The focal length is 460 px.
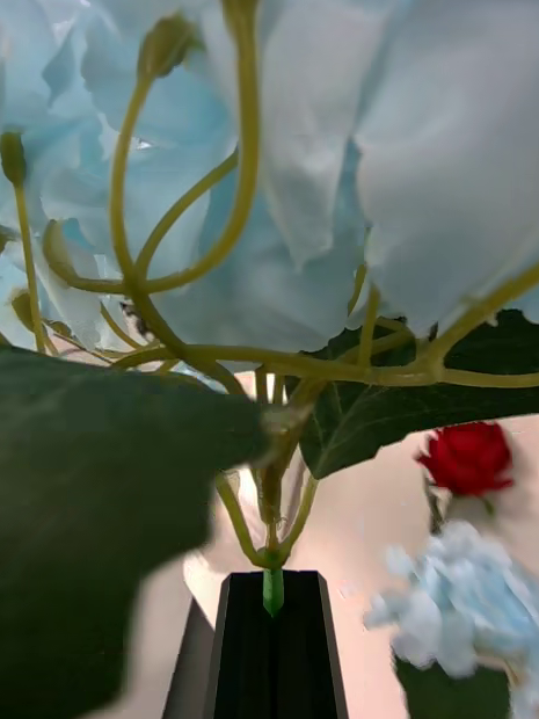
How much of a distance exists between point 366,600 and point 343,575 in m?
0.049

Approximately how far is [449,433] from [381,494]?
17.6 cm

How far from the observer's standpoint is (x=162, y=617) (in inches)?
104.34

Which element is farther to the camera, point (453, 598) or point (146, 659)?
point (146, 659)

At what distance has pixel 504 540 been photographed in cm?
41.3

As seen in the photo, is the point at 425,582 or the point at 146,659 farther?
the point at 146,659

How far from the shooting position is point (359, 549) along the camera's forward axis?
0.572 m

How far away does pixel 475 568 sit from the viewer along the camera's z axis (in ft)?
1.099

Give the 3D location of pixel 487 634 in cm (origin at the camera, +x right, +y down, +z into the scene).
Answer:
(15.4, 19.5, 32.0)

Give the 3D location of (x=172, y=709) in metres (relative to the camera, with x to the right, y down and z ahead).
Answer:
(-0.584, 2.097, 2.699)

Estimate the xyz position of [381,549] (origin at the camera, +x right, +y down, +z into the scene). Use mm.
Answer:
(133, 225, 539)

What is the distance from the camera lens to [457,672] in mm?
318

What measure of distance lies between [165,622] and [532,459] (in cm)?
281.5

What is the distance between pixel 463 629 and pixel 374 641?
0.230 m

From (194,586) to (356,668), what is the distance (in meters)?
0.550

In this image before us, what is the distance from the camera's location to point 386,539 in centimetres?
53.7

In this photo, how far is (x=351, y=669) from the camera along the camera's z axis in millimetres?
540

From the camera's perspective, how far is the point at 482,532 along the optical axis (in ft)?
1.423

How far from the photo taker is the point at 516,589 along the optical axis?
1.074 ft

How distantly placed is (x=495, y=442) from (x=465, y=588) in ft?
0.439
